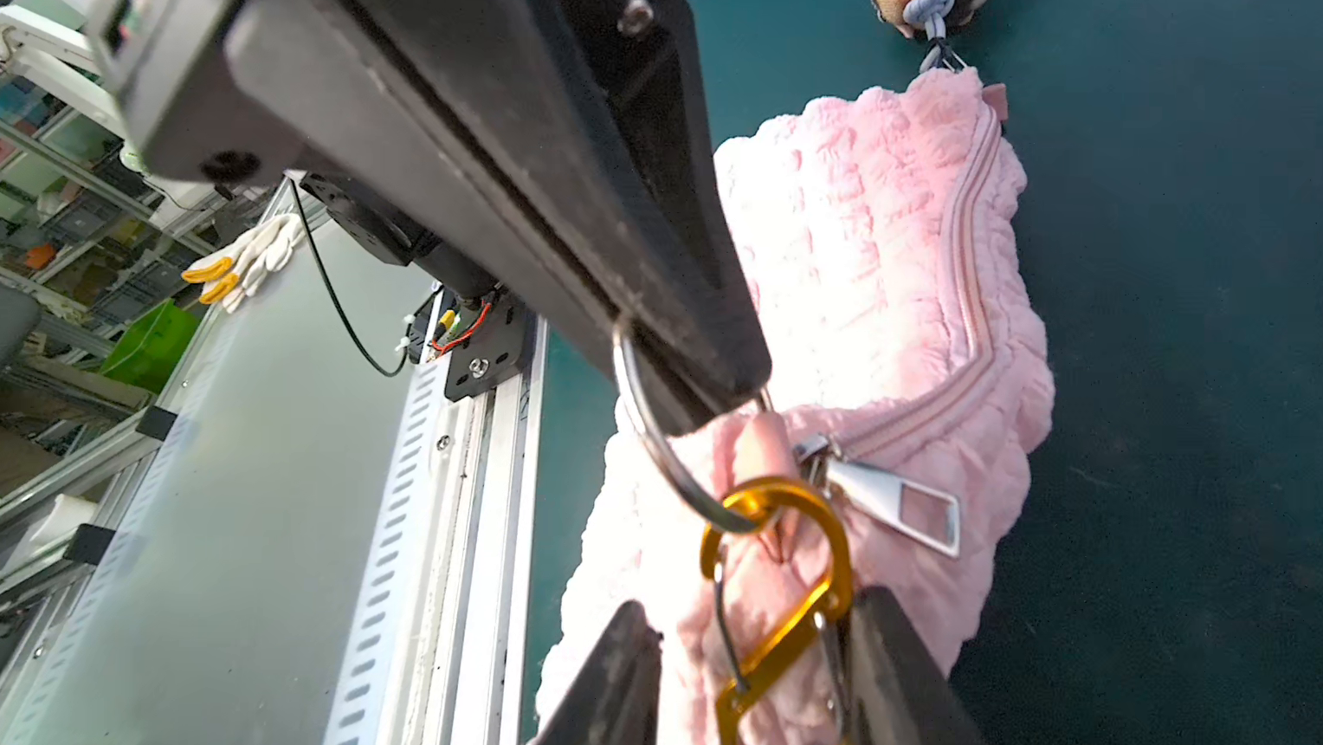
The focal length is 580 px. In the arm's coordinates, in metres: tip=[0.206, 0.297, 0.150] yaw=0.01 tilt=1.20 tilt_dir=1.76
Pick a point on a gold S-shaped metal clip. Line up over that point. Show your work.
Gold S-shaped metal clip: at (773, 644)
Spot straight below the gripper: (742, 645)
Offset right in the picture ≈ 0.006 m
Offset up in the picture ≈ 0.000 m
Picture right, in the arm's axes = (cos(yaw), sin(yaw)) = (cos(0.01), sin(0.01)) = (1.000, 0.010)
Picture up, in the arm's axes = (-sin(yaw), cos(yaw)) = (-0.010, 1.000)
Move = offset right × picture right + offset up × picture up = 0.006 × (1.000, 0.010) + 0.000 × (-0.010, 1.000) = (0.006, 0.000) m
Target = tip + move = (0.206, 0.297) + (0.006, 0.000) = (0.212, 0.297) m
Distance to move = √(0.006² + 0.000²) = 0.006 m
Lined up already (within 0.02 m)? 0.006 < 0.02, so yes
